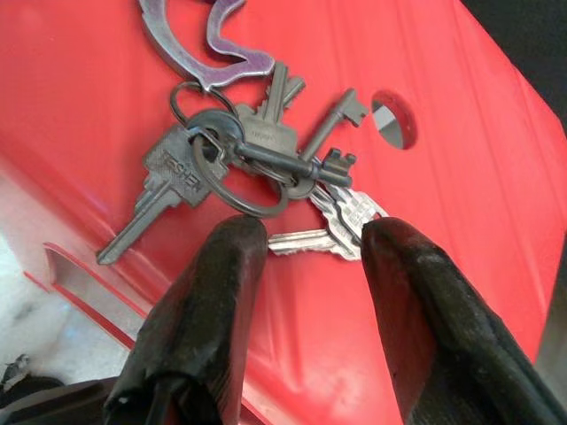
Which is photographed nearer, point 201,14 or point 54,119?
point 54,119

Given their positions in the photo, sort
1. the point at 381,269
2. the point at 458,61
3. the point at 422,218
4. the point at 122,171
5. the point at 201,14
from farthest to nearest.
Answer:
the point at 458,61, the point at 422,218, the point at 201,14, the point at 122,171, the point at 381,269

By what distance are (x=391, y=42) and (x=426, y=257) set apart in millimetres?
147

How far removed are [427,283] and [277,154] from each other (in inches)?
2.69

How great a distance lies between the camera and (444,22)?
0.687 ft

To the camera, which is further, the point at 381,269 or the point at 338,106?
the point at 338,106

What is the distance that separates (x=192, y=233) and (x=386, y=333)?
2.50 inches

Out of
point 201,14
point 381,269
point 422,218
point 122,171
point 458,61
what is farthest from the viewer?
point 458,61

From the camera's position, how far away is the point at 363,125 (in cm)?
15.6

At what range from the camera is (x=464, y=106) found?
0.645ft

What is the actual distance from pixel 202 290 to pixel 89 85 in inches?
3.35

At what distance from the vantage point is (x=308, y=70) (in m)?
0.150

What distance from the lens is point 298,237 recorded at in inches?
4.86

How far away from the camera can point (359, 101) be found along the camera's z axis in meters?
0.156

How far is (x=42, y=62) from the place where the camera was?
0.352ft

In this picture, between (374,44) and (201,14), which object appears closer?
(201,14)

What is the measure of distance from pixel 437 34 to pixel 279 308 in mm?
180

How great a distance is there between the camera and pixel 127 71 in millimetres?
116

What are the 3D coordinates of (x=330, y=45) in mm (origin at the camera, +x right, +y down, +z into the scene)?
(20, -72, 160)

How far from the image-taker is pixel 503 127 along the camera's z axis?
20.9 centimetres

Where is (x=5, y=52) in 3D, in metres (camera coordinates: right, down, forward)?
(-0.082, -0.045, 0.105)

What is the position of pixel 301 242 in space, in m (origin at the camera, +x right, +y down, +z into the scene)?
(0.005, 0.012, 0.123)

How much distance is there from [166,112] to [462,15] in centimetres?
20.0
